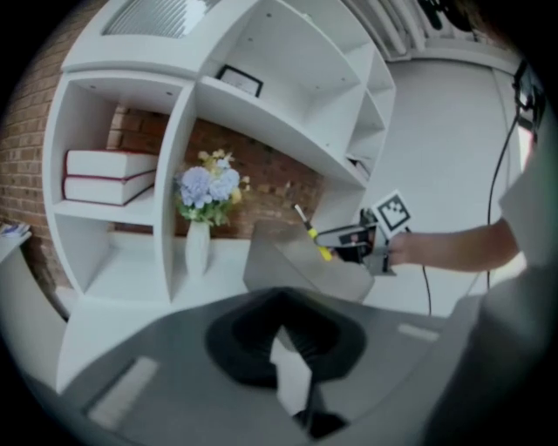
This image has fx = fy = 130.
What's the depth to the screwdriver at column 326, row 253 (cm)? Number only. 27.2
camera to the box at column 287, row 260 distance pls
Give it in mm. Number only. 271
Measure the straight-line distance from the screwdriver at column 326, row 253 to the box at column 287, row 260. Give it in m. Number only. 0.087
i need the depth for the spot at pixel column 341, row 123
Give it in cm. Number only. 35.2
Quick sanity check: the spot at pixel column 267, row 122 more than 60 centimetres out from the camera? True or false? False.
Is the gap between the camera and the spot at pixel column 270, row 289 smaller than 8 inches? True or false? True.
